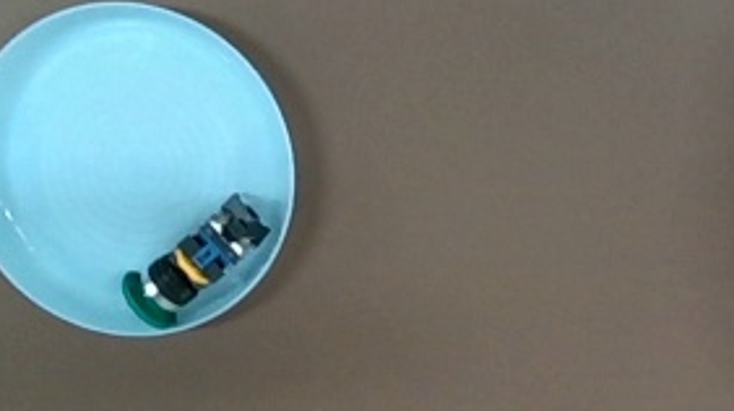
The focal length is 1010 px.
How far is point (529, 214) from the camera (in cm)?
56.0
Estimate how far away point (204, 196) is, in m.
0.56
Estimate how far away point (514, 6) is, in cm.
54.1
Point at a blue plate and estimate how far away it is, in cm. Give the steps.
Location: (81, 167)
Endpoints: (127, 3), (127, 336)
Size in the image = 336 - 3 = 333 px
True size ~ 18.3 cm
Depth = focal length * true size / size in the image = 1010 * 18.3 / 333 = 55.5 cm
